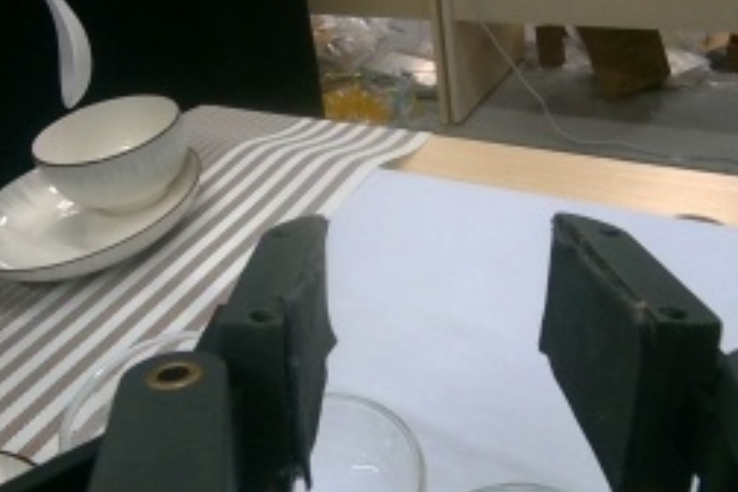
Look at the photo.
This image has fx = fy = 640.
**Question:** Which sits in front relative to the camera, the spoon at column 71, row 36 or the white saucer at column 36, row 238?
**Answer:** The spoon, I think.

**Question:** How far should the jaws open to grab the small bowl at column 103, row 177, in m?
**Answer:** About 0.10m.

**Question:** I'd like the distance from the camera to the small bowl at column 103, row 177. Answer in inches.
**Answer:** It's about 18in away.

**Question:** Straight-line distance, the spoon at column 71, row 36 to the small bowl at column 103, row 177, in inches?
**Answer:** Around 4in, point to point.

